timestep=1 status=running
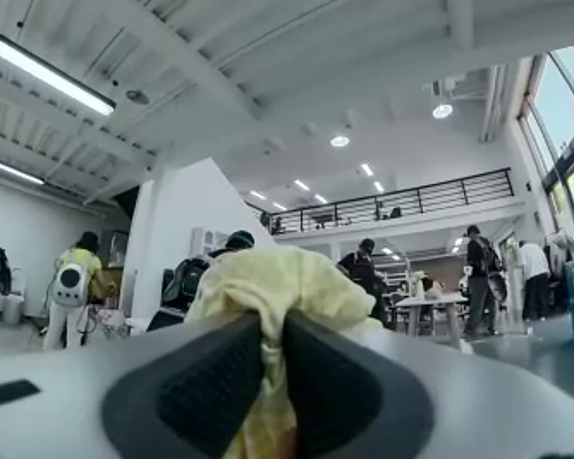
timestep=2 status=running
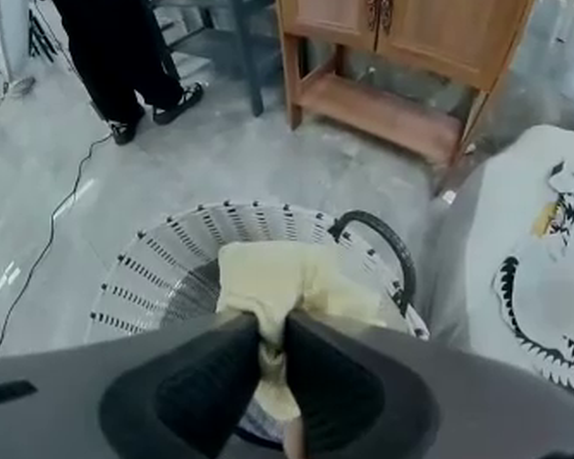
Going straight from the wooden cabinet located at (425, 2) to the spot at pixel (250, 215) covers 0.53 metres.
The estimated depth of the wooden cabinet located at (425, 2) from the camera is 0.35 metres.
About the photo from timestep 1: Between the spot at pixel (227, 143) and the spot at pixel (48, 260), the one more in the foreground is the spot at pixel (227, 143).
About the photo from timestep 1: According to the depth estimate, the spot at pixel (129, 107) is 2.31 metres from the camera.
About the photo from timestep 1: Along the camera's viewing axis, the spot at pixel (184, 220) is 4.30 metres out.
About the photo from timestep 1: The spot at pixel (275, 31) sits 1.55 metres from the camera.
